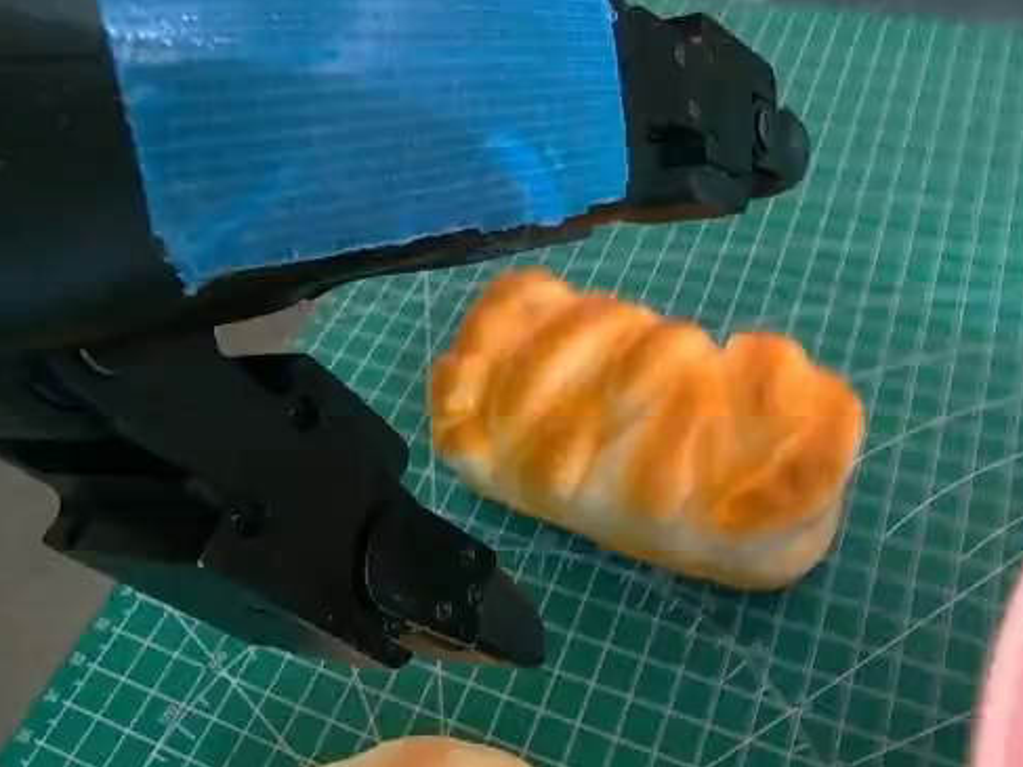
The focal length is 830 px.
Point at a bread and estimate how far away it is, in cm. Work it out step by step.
Location: (595, 412)
Edge pixels: (431, 372), (845, 485)
Span in pixels = √((845 − 431)² + (485 − 372)²) = 429 px
True span ≈ 10.9 cm
Depth = focal length × true span / span in pixels = 830 × 10.9 / 429 = 21.1 cm
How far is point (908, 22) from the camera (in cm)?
35.2
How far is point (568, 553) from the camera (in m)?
0.225
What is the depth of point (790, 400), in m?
0.190
